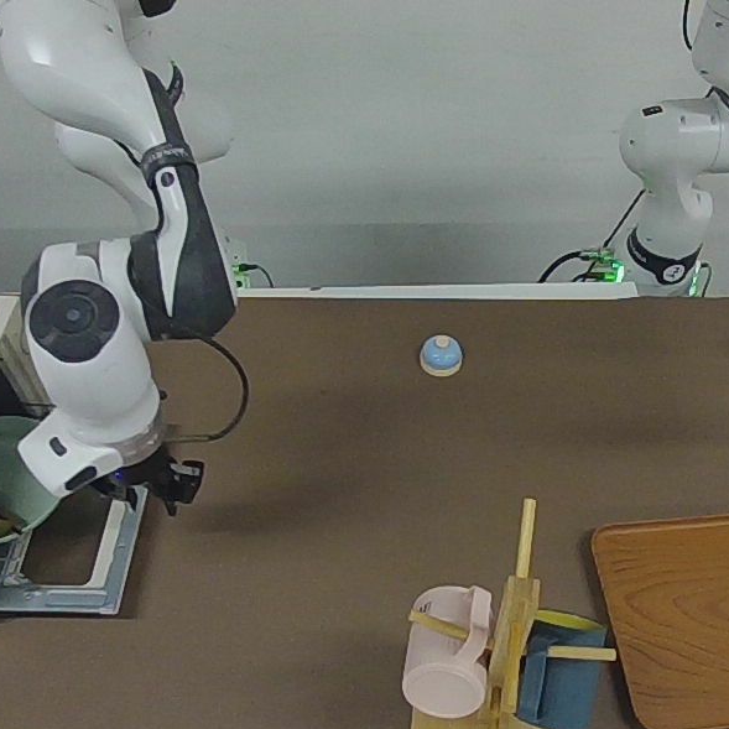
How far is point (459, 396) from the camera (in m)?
1.131
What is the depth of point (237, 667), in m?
0.885
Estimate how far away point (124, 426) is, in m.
0.679
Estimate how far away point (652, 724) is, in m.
0.853
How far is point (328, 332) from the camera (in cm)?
120.1
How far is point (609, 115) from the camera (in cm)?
167.0
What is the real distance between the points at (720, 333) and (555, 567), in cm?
51.1
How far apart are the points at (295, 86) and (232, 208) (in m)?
0.360
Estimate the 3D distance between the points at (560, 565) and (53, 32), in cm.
77.7
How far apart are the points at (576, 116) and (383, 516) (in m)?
1.127
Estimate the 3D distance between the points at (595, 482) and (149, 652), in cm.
61.1
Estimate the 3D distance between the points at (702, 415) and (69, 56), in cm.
89.4
